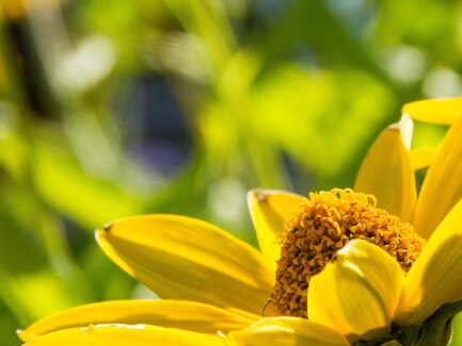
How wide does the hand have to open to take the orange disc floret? Measured across, the orange disc floret comes to 1.5 cm.
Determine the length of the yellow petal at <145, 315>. In the real world, the longest dimension of the yellow petal at <145, 315> is about 2.8 cm.
